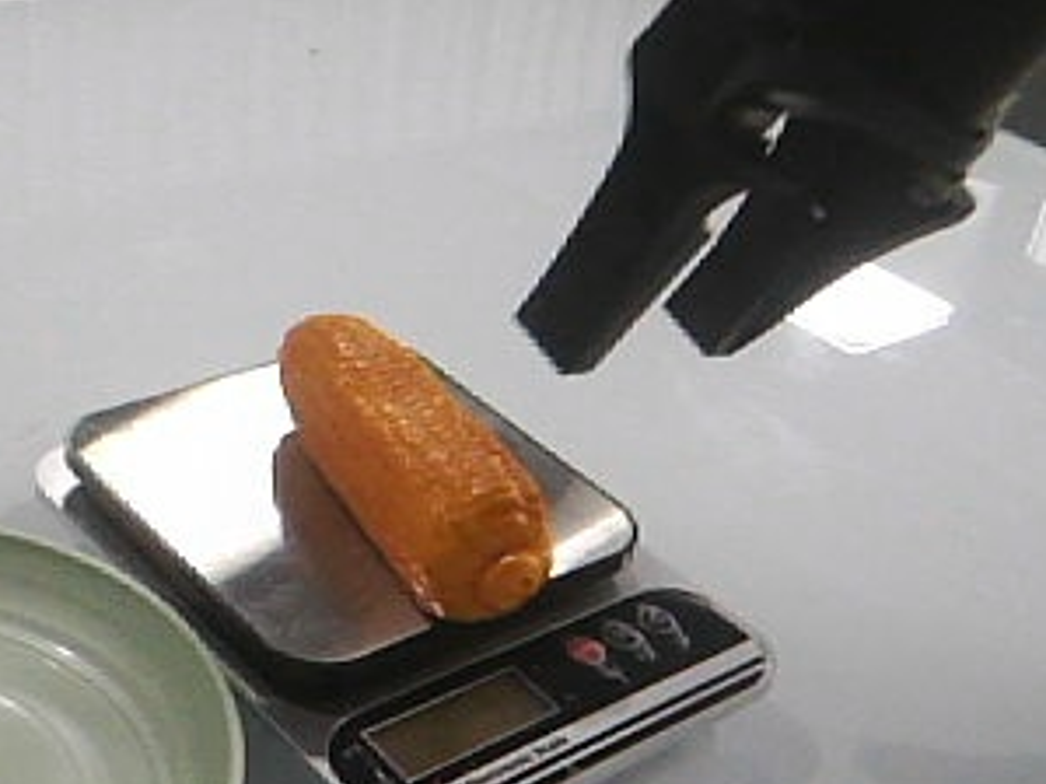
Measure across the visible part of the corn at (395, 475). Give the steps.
Actual size ≈ 4.5 cm
Endpoints: (351, 509), (476, 414)
Size in the image = √((476 − 351)² + (509 − 414)²) = 157 px
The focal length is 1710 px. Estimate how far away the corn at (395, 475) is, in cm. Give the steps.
Depth = focal length × actual size / size in the image = 1710 × 4.5 / 157 = 49.0 cm
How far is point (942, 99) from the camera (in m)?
0.370
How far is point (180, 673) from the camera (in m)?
0.465
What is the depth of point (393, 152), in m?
0.841
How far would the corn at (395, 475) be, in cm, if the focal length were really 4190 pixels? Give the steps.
Depth = focal length × actual size / size in the image = 4190 × 4.5 / 157 = 120.1 cm
